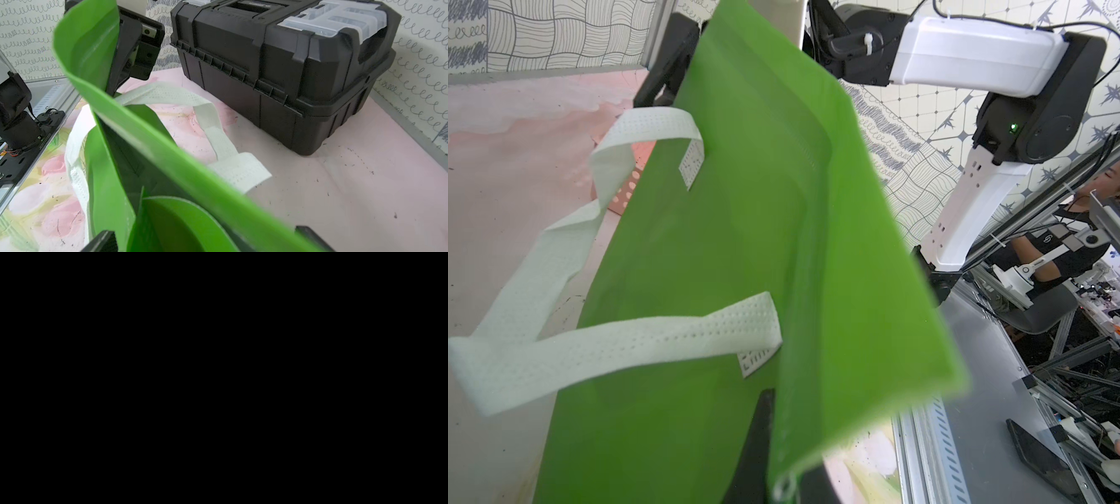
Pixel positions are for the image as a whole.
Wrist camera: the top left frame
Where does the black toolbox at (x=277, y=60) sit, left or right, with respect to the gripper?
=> right
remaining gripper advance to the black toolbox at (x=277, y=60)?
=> ~9.3 in
